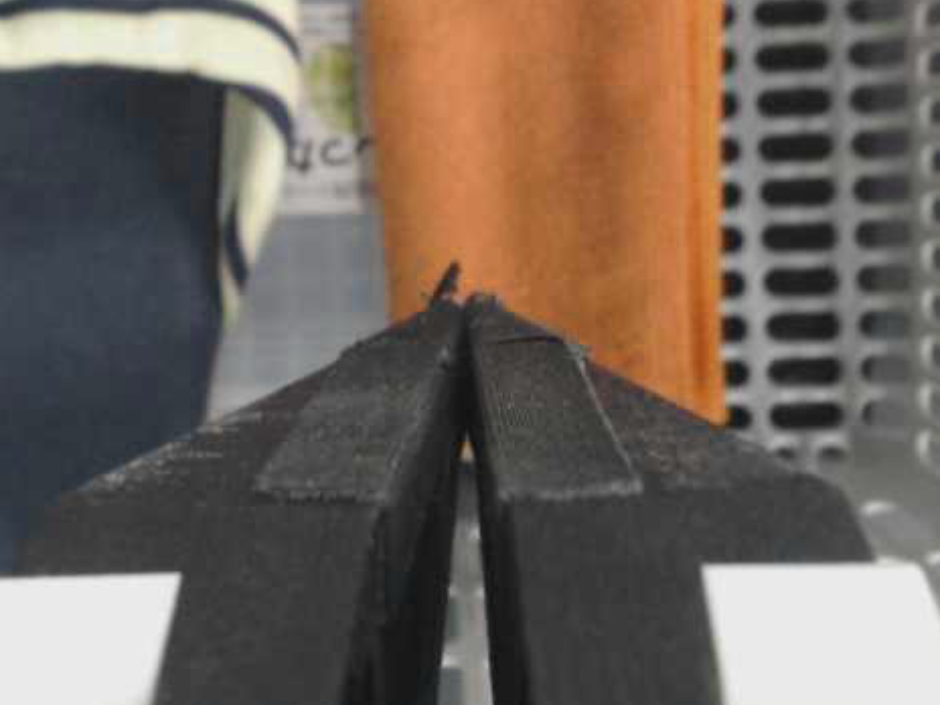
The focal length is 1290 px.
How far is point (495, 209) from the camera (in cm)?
31.3
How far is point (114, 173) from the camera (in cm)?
30.7
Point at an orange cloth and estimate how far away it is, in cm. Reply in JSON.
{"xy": [537, 98], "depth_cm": 31.3}
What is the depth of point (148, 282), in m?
0.311
